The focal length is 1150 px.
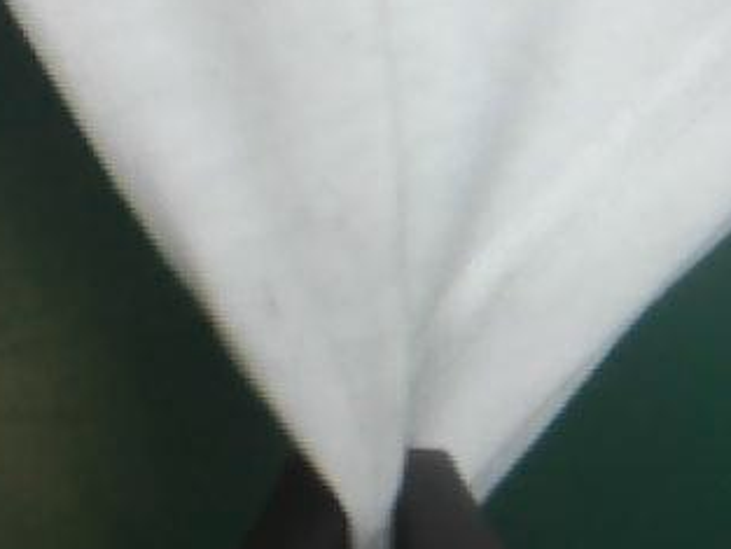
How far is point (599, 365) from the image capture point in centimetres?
20.5

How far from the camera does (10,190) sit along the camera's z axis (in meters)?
0.201

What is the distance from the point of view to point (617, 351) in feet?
0.676

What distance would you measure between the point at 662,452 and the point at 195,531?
8.6 cm

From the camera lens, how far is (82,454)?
21.0cm

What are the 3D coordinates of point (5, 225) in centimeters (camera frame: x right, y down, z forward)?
(-6.3, -0.9, 20.2)

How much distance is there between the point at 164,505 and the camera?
211 millimetres

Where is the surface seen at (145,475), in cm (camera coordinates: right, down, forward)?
(-4.0, 3.6, 21.0)

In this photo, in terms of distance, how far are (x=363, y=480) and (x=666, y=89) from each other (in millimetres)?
101

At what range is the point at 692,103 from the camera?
18.4 centimetres

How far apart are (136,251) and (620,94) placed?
8.7 cm

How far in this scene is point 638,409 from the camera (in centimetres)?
20.9

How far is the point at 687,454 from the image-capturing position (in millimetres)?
210

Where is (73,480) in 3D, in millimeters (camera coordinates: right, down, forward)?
(-53, 37, 210)

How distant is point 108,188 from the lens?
20.0cm

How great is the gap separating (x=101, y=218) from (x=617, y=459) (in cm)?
10.2
